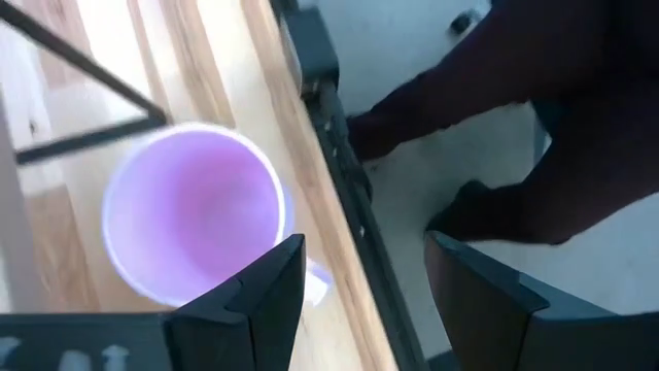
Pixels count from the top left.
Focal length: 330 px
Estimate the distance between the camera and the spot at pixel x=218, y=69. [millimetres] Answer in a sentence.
The distance from the camera to the spot at pixel x=218, y=69 is 258 millimeters.

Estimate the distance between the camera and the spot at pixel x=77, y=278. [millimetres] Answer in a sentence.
The distance from the camera to the spot at pixel x=77, y=278 is 237 millimeters.

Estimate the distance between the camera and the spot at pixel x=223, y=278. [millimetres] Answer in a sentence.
The distance from the camera to the spot at pixel x=223, y=278 is 208 millimeters.

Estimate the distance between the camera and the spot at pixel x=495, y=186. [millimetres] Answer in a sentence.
The distance from the camera to the spot at pixel x=495, y=186 is 1113 millimeters.

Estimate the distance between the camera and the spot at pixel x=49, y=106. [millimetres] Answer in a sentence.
The distance from the camera to the spot at pixel x=49, y=106 is 249 millimeters.

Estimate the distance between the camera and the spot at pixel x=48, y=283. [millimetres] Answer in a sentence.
The distance from the camera to the spot at pixel x=48, y=283 is 236 millimeters.

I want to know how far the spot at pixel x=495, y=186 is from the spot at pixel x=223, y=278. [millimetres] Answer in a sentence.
The spot at pixel x=495, y=186 and the spot at pixel x=223, y=278 sit about 1095 millimeters from each other.

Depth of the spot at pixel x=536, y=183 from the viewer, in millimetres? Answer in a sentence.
The spot at pixel x=536, y=183 appears at a camera distance of 607 millimeters.

